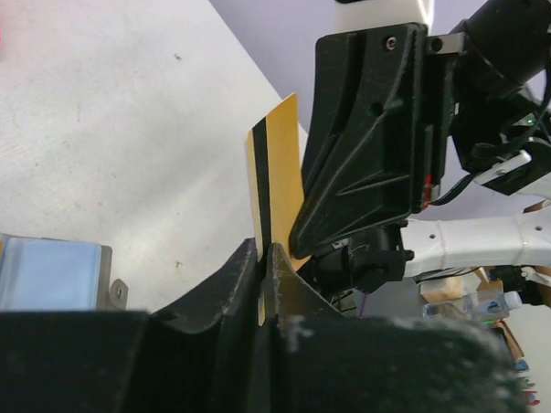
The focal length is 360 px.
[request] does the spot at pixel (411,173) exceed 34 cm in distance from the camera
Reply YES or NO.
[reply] NO
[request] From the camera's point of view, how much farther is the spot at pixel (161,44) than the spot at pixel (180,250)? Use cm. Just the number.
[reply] 11.1
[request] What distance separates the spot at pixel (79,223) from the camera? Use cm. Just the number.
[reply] 33.4
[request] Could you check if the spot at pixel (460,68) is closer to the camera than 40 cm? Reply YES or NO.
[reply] YES
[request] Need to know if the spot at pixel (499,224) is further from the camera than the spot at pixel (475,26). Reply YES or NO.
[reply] YES
